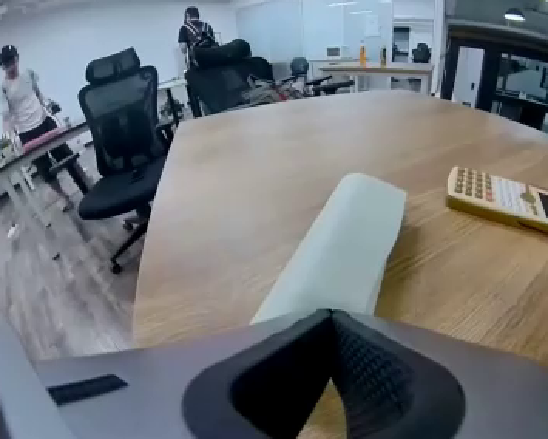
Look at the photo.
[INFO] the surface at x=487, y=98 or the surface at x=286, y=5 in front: The surface at x=487, y=98
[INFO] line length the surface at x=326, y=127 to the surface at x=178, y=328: 40.8 centimeters
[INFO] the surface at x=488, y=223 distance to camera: 16.3 centimeters
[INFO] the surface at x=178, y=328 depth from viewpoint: 15.9 centimeters
